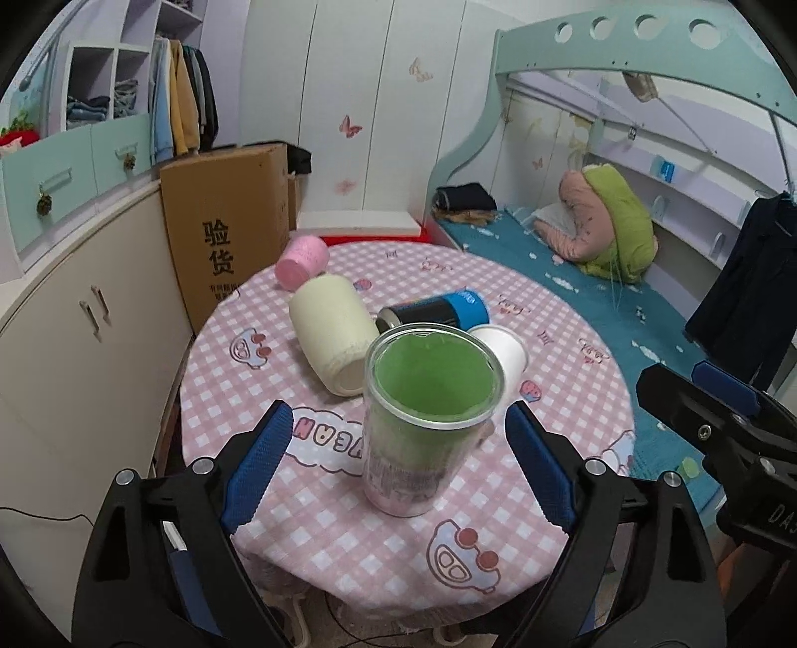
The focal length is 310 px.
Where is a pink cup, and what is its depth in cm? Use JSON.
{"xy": [305, 257], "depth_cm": 38.6}
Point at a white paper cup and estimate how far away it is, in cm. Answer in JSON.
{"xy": [504, 343], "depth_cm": 25.9}
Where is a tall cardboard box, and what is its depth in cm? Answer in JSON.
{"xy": [225, 201], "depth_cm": 83.4}
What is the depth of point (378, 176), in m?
1.567
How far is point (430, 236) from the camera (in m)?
1.677
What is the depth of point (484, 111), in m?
1.394
